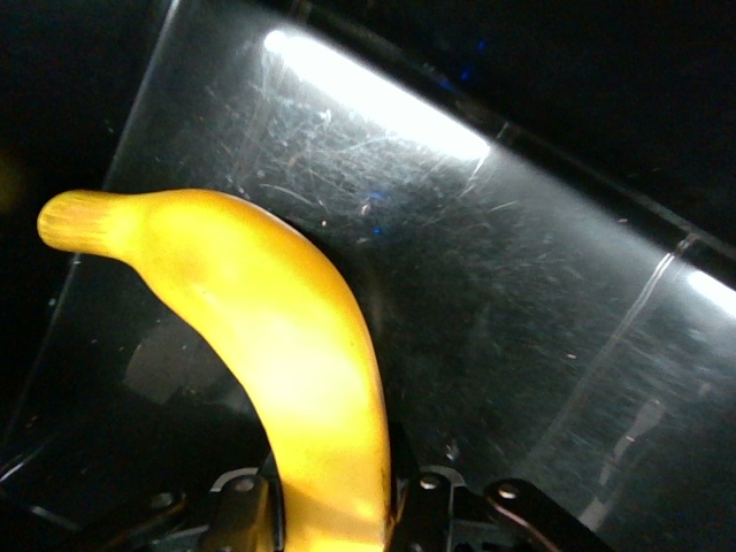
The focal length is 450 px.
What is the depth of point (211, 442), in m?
0.167
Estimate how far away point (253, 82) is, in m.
0.136
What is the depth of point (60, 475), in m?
0.174
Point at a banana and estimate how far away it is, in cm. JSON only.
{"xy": [267, 299], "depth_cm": 10.1}
